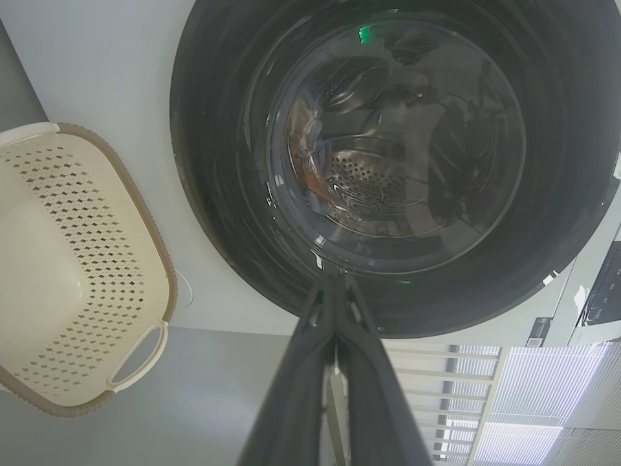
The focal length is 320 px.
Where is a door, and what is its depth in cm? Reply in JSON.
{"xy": [222, 213], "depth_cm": 39.4}
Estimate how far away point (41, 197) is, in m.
0.39
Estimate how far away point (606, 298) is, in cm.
42.7
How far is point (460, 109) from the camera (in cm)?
34.9
